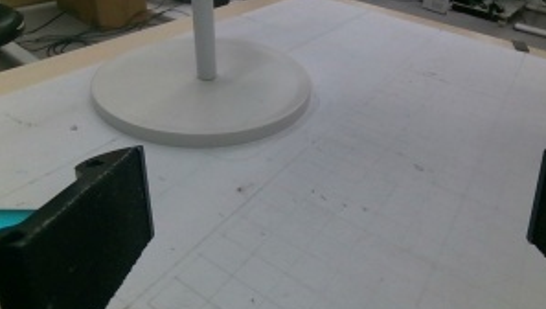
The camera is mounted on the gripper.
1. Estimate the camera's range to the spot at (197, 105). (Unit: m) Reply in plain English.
The spot at (197, 105) lies at roughly 0.357 m from the camera.
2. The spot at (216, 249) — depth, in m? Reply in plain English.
The z-distance from the camera to the spot at (216, 249) is 0.243 m.
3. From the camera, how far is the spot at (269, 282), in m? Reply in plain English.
Seen from the camera, the spot at (269, 282) lies at a depth of 0.226 m.
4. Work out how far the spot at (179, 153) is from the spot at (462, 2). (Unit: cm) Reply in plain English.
The spot at (462, 2) lies at a distance from the spot at (179, 153) of about 337.5 cm.
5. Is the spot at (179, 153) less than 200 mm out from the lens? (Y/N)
N.
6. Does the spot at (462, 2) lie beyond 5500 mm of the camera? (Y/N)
N.
